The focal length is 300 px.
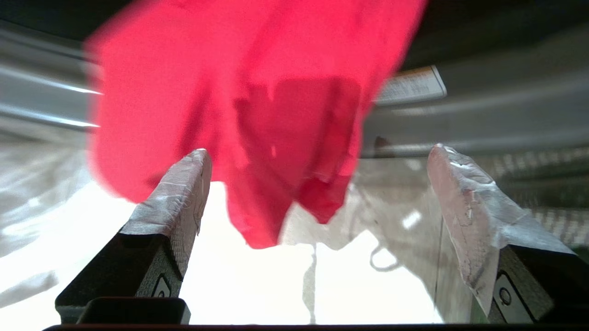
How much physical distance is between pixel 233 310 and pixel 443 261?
350 millimetres

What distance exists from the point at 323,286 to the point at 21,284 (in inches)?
20.22

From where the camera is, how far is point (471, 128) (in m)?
0.17

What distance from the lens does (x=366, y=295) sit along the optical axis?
1.556ft

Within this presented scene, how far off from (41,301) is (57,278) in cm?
4.4

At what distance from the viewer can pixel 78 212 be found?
0.52 m

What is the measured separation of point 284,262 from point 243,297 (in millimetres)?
88

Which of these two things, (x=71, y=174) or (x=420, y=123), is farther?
(x=71, y=174)

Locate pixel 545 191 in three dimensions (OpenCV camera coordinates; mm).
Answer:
(346, 36, 401)

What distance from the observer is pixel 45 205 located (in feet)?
1.71

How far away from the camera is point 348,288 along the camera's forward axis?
18.81 inches

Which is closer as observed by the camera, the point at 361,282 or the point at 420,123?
the point at 420,123

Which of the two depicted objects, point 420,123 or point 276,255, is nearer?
point 420,123

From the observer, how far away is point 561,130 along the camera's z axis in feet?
0.47

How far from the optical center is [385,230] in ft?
1.60

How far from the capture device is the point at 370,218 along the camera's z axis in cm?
49.3

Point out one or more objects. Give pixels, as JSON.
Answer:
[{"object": "hanging pink-red garment", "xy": [258, 115]}]

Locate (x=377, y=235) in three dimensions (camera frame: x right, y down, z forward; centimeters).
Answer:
(13.6, 11.6, 48.8)
